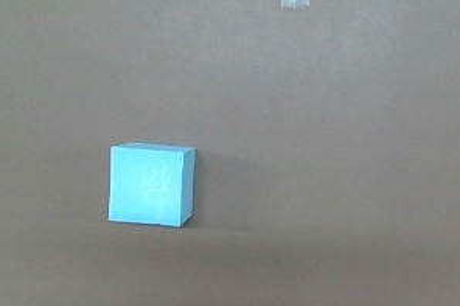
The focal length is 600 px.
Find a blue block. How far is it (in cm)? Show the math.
Position in the image: (149, 174)
Endpoints: (110, 182), (191, 186)
Apparent size = sqrt((191 - 110)^2 + (186 - 182)^2) = 81 px
Real size: about 6.5 cm
Depth = focal length * real size / apparent size = 600 * 6.5 / 81 = 48.1 cm
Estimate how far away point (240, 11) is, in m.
0.506
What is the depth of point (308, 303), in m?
0.551
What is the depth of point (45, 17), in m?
0.511
